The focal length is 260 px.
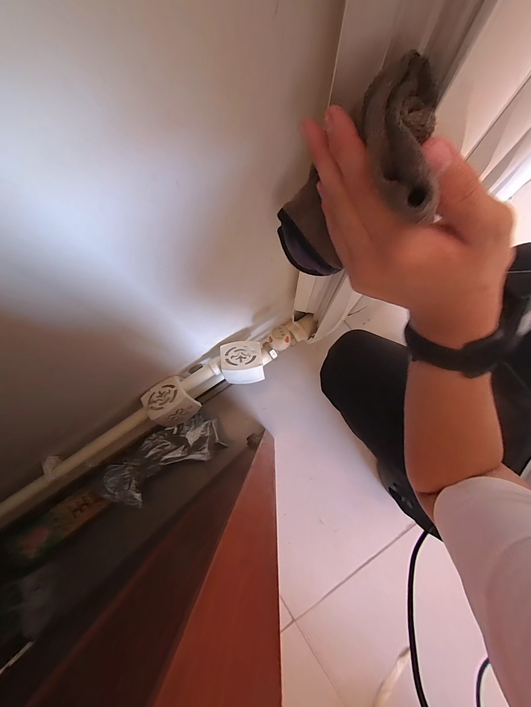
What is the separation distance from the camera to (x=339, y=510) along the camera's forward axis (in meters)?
0.693

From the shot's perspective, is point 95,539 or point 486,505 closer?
point 486,505

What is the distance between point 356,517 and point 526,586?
2.002 ft

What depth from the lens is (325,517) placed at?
2.212 feet

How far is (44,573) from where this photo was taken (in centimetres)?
60.9

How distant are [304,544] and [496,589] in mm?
545

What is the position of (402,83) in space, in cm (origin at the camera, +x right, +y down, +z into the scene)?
(6.2, -12.2, 11.9)

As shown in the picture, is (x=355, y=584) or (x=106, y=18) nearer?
(x=106, y=18)

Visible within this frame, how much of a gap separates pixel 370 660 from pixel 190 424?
0.680 metres

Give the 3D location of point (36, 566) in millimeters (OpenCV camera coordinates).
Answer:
(-528, 492, 603)

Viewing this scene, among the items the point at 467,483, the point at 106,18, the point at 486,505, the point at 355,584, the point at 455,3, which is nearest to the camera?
the point at 455,3

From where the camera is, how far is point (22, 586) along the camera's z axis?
22.85 inches

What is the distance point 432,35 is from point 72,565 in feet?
3.343

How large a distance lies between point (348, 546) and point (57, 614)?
698mm

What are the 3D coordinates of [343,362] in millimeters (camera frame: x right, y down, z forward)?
(176, 21, 589)

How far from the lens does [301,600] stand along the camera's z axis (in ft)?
1.990

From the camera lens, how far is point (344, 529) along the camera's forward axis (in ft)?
2.215

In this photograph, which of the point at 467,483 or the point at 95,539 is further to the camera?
the point at 95,539

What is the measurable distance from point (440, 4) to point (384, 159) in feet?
0.233

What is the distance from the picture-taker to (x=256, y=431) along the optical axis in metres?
0.741

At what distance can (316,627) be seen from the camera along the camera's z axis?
1.989 ft

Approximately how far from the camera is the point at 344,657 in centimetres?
59.5

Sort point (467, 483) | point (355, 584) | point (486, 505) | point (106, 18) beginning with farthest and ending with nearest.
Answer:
1. point (355, 584)
2. point (106, 18)
3. point (467, 483)
4. point (486, 505)
